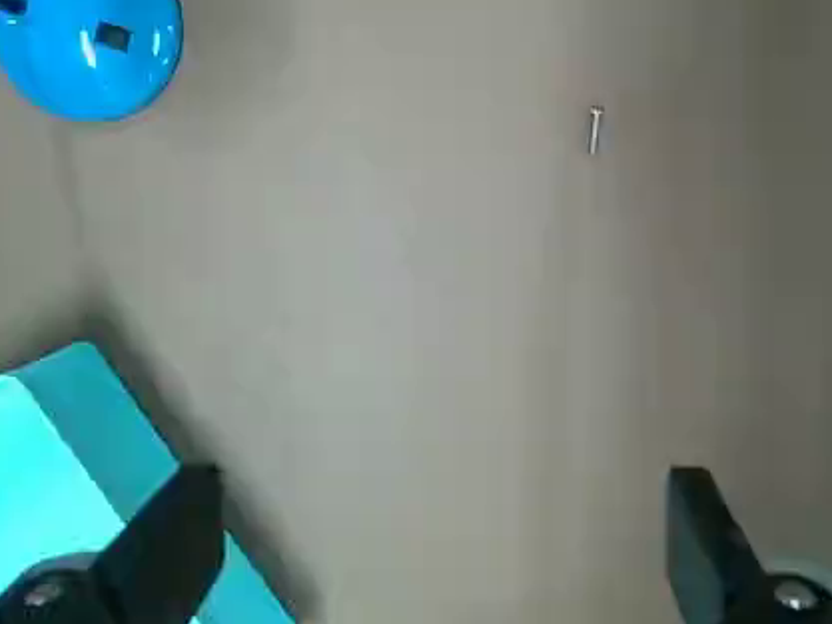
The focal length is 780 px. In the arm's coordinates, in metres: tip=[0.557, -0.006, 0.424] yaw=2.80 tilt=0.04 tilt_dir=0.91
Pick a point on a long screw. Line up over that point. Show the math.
Long screw: at (595, 130)
Spot straight below the gripper: (495, 204)
Gap right in the picture ≈ 0.073 m
Gap up in the picture ≈ 0.055 m
Picture right, in the arm's axes = (cos(yaw), sin(yaw)) = (cos(2.80), sin(2.80)) = (-0.942, 0.335)
Picture up, in the arm's axes = (-sin(yaw), cos(yaw)) = (-0.335, -0.942)
Move = gap right × picture right + gap up × picture up = 0.073 × (-0.942, 0.335) + 0.055 × (-0.335, -0.942) = (-0.087, -0.027) m
New position = tip + move = (0.557, -0.006) + (-0.087, -0.027) = (0.470, -0.033) m
Distance to move = √((-0.087)² + (-0.027)²) = 0.091 m
Lined up before moving (within 0.02 m)? 0.091 ≥ 0.02, so no
